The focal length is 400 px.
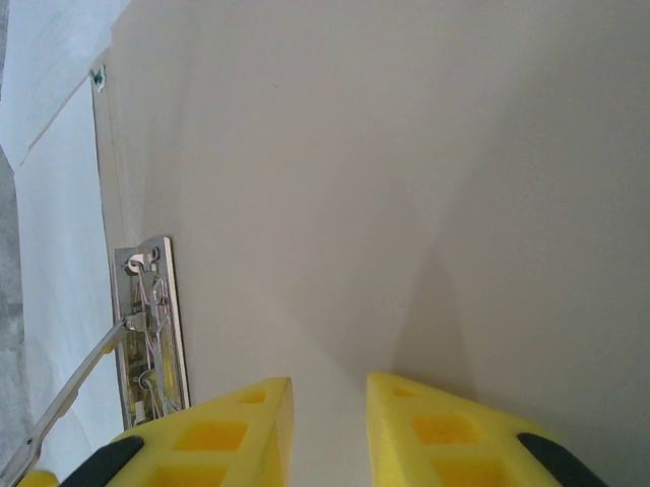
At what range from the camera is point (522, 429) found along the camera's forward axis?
0.064m

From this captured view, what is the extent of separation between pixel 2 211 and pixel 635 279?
1.717 feet

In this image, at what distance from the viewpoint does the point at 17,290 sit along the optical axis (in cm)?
37.4

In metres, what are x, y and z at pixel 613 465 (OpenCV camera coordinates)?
(0.047, 0.036, 0.065)

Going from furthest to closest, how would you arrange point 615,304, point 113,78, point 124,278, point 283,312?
point 113,78 → point 124,278 → point 283,312 → point 615,304

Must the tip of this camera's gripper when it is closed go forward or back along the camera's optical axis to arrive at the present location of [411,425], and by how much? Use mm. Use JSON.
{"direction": "back", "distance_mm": 26}

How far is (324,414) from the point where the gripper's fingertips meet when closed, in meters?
0.019

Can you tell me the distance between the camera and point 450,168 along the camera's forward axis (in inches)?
3.22

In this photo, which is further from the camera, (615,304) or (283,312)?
(283,312)

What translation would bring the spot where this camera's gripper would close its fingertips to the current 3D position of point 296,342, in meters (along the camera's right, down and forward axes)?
(-0.010, -0.007, 0.021)

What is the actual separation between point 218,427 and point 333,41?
0.093 m

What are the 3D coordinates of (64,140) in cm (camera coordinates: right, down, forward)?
(-17.1, -6.8, 25.6)

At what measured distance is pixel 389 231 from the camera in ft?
0.303

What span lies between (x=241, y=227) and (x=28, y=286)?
12.37 inches

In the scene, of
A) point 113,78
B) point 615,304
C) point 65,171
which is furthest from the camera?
point 65,171

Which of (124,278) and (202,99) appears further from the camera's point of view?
(124,278)

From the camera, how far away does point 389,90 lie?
0.091m

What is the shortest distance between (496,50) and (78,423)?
308mm

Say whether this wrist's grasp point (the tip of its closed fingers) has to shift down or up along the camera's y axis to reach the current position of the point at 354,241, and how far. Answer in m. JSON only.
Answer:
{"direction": "up", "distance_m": 0.036}

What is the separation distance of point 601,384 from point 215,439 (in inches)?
2.65

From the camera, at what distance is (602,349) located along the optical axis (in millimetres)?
65

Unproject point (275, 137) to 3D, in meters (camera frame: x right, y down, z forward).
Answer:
(-0.015, -0.032, 0.118)

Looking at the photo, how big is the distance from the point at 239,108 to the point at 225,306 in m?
0.067

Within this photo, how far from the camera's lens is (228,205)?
13.5 cm

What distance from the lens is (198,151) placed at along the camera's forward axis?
0.146 m

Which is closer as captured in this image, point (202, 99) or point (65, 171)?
point (202, 99)

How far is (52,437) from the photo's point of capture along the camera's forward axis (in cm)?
30.5
